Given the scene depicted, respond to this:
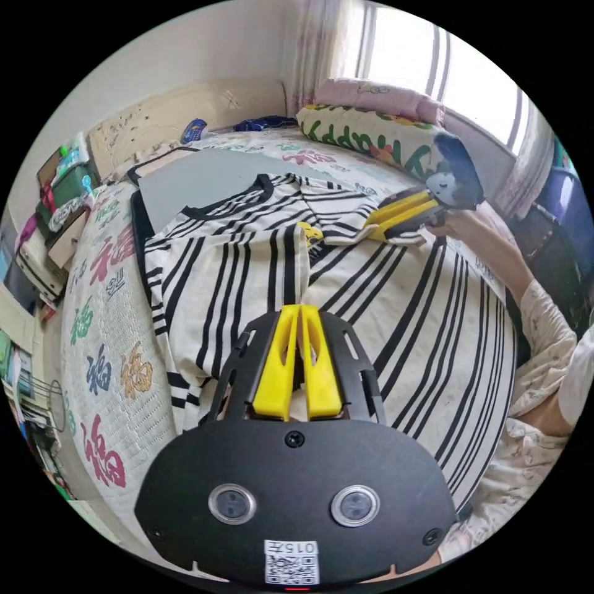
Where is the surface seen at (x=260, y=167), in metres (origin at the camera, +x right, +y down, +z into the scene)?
(-0.148, -0.500, 0.524)

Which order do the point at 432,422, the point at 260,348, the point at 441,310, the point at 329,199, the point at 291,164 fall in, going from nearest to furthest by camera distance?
the point at 260,348 → the point at 432,422 → the point at 441,310 → the point at 329,199 → the point at 291,164

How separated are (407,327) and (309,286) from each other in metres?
0.169

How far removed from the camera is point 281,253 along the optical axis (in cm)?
27.2

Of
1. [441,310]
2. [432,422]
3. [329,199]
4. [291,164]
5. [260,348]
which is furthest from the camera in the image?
[291,164]

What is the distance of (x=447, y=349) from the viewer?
0.228m

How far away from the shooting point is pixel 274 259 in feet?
0.895

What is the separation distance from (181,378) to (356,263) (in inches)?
12.84

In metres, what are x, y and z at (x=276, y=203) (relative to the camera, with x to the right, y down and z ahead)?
(-0.058, -0.232, 0.370)

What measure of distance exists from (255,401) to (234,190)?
0.525 metres

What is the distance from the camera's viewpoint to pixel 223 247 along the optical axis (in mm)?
287

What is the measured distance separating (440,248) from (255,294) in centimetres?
47.0

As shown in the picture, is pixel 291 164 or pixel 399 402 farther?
pixel 291 164

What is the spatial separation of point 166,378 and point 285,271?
23.3cm

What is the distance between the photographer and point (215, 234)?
0.310m

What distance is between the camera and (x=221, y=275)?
26.4 cm

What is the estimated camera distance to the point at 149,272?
0.821ft

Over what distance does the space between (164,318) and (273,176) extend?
1.534ft

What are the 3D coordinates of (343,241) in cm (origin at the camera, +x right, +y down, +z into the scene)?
(7.9, -11.2, 30.6)

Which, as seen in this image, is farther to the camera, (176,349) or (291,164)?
(291,164)

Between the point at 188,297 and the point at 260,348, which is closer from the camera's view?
the point at 260,348

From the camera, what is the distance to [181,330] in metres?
0.215

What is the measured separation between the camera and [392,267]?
300 millimetres
